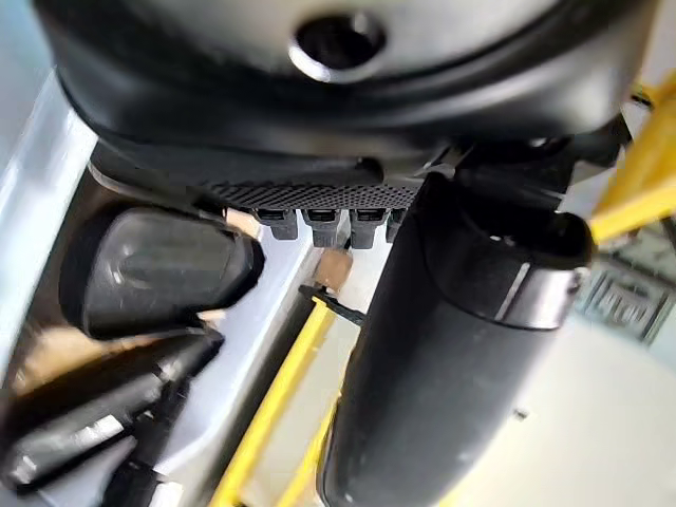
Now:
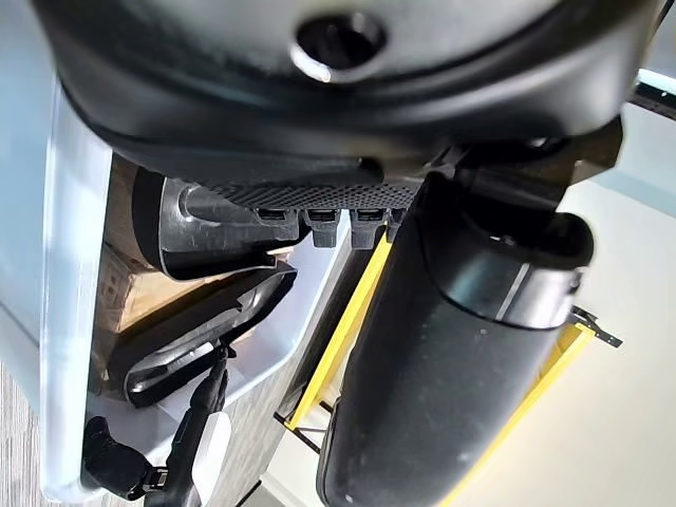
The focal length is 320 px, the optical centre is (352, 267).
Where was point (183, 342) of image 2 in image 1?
[81, 414]
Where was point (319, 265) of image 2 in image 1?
[251, 331]
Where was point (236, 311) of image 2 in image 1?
[153, 377]
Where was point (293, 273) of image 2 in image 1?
[219, 341]
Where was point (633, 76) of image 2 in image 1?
on the gripper
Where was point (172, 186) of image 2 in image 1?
[111, 241]
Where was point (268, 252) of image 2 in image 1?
[199, 315]
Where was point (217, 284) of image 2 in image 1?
[134, 348]
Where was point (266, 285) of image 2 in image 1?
[190, 352]
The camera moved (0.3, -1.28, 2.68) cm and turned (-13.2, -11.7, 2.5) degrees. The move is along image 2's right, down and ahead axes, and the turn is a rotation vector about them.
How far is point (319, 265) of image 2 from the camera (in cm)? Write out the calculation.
Match in image 1: (251, 331)
Lens distortion: small
Without the rotation = (251, 331) rotated by (13.2, 11.7, -2.5) degrees = (322, 258)
Parallax in y = 258 − 265 = -7 px, too small to triangulate
Depth ≈ 57.3 cm
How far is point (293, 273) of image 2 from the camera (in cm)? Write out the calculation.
Match in image 1: (219, 341)
Lens distortion: small
Without the rotation = (219, 341) rotated by (13.2, 11.7, -2.5) degrees = (295, 268)
Parallax in y = 268 − 273 = -5 px, too small to triangulate
Depth ≈ 56.5 cm
